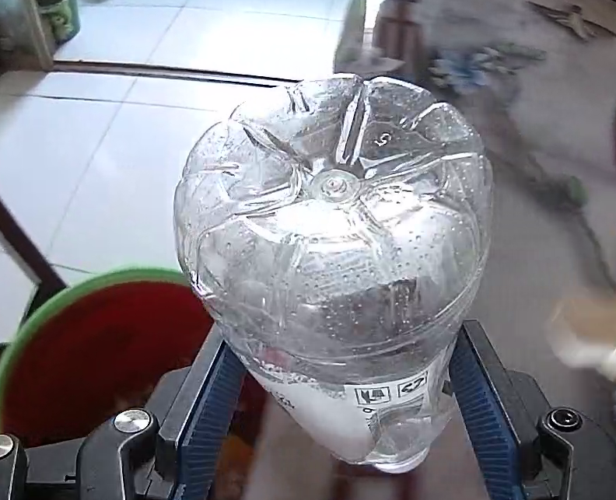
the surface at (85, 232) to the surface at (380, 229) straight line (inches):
47.6
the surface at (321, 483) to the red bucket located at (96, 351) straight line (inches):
10.6
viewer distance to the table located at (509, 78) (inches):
15.4
